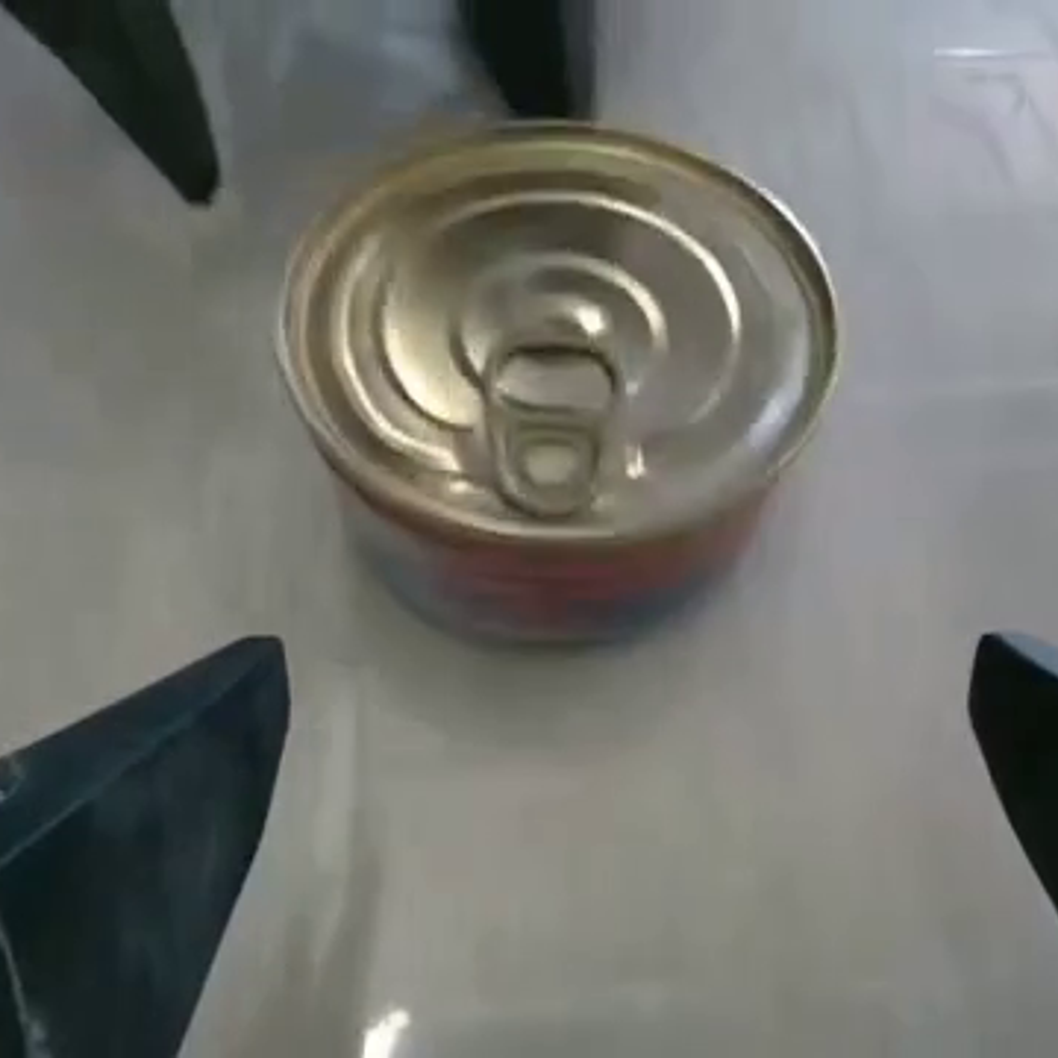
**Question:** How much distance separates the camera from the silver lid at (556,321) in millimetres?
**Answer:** 146 millimeters

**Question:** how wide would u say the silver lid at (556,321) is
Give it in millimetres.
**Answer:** 84 millimeters

